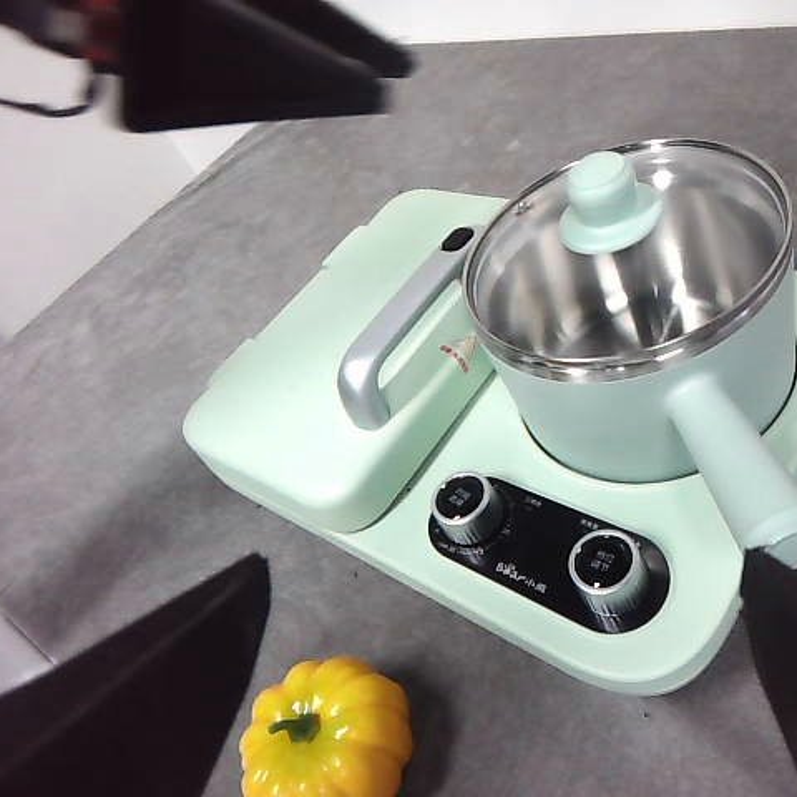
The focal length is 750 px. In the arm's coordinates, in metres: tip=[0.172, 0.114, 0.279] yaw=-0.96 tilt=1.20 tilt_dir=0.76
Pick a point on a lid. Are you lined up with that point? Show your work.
Lid: at (645, 249)
Spot straight below the gripper: below the image
Gap right in the image ≈ 0.029 m
Gap up in the image ≈ 0.242 m
Image right, in the arm's axes = (cos(yaw), sin(yaw)) = (cos(-0.96), sin(-0.96)) = (0.574, -0.819)
Image up, in the arm's axes = (-sin(yaw), cos(yaw)) = (0.819, 0.574)
Move = gap right × image right + gap up × image up = 0.029 × (0.574, -0.819) + 0.242 × (0.819, 0.574) = (0.215, 0.115) m
Target = tip + move = (0.172, 0.114) + (0.215, 0.115) = (0.387, 0.229) m
Length of the move = √(0.215² + 0.115²) = 0.244 m
Lined up (within 0.02 m)? 0.244 ≥ 0.02, so no
